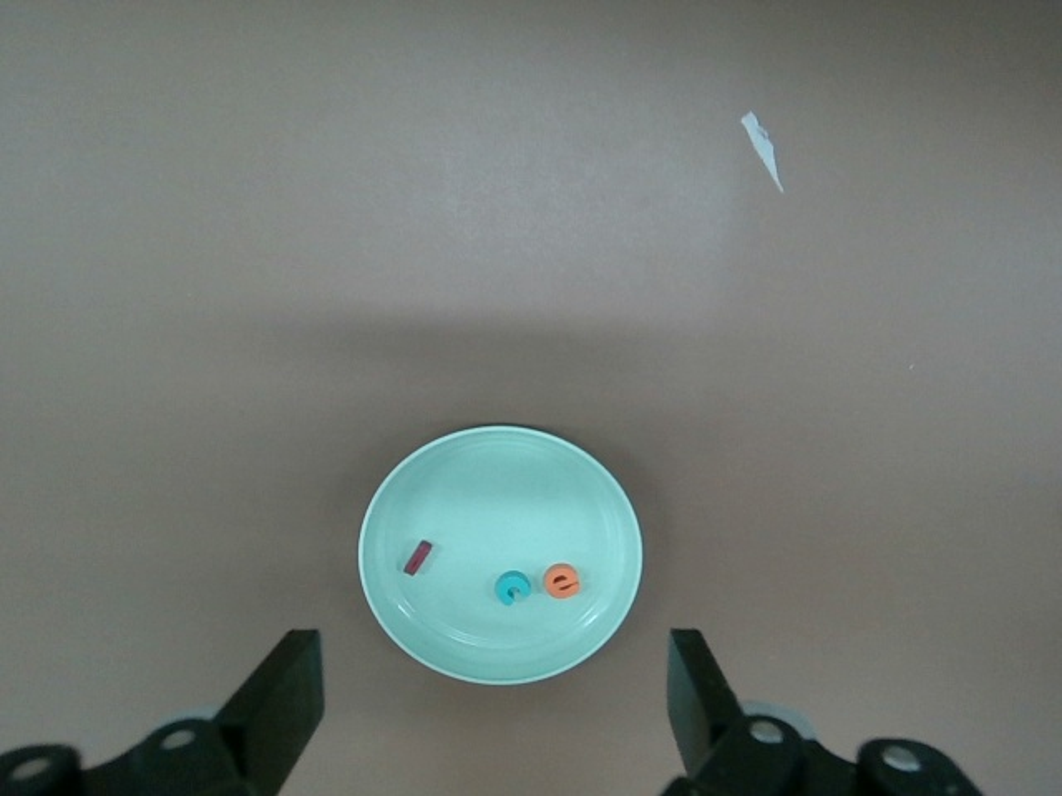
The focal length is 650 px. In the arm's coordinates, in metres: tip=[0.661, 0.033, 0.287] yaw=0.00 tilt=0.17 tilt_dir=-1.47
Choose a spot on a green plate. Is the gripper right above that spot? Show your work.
Green plate: at (503, 498)
Spot straight below the gripper: (513, 388)
Offset right in the picture ≈ -0.009 m
Offset up in the picture ≈ -0.078 m
Picture right, in the arm's axes = (cos(yaw), sin(yaw)) = (cos(0.00), sin(0.00)) = (1.000, 0.000)
Picture up, in the arm's axes = (-sin(yaw), cos(yaw)) = (0.000, 1.000)
Move = offset right × picture right + offset up × picture up = -0.009 × (1.000, 0.000) + (-0.078) × (0.000, 1.000) = (-0.009, -0.078) m
Goal = tip + move = (0.661, 0.033) + (-0.009, -0.078) = (0.652, -0.045) m
Distance to move = √((-0.009)² + (-0.078)²) = 0.079 m
Lined up (within 0.02 m)? 0.079 ≥ 0.02, so no
